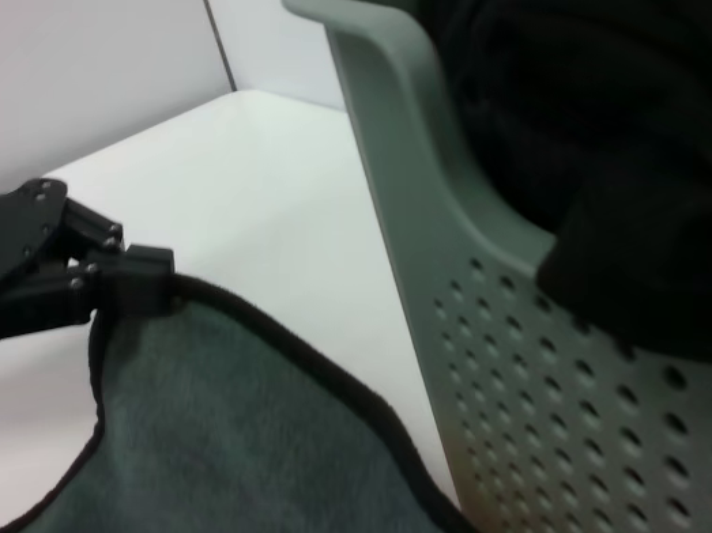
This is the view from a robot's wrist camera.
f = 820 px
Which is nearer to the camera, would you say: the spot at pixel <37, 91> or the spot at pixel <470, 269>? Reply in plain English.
Of the spot at pixel <37, 91> and the spot at pixel <470, 269>, nearest the camera position is the spot at pixel <470, 269>.
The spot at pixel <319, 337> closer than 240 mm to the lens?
no
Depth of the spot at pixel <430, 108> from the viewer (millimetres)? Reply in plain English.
Along the camera's viewing axis, the spot at pixel <430, 108> is 147 mm out.
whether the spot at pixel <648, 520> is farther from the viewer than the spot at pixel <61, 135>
no
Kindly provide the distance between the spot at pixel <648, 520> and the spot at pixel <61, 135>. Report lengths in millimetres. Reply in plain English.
A string stretched from the spot at pixel <648, 520> to the spot at pixel <61, 135> would measure 665 mm.
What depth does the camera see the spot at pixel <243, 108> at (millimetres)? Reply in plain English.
The camera sees the spot at pixel <243, 108> at a depth of 769 mm.
